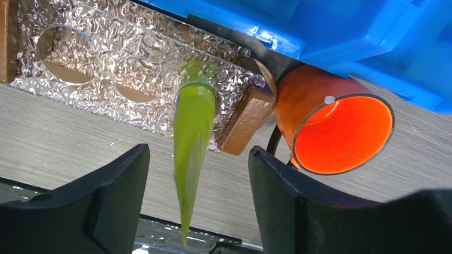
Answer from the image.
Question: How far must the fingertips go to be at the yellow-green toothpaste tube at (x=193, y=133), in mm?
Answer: It's 13 millimetres.

